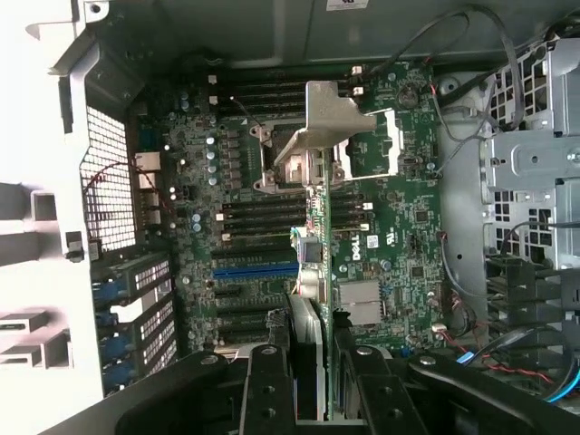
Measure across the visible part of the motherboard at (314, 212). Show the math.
True size ≈ 27.9 cm
Opposite edges: (171, 218), (438, 207)
Size in pixels = √((438 - 171)² + (218 - 207)²) = 267 px
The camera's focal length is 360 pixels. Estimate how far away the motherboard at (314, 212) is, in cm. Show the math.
Distance = focal length × true size / size in pixels = 360 × 27.9 / 267 = 37.6 cm
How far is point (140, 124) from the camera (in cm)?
35.6
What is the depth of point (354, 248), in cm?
37.4
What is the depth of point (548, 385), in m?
0.310
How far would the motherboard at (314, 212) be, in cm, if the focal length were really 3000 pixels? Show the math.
Distance = focal length × true size / size in pixels = 3000 × 27.9 / 267 = 313.5 cm
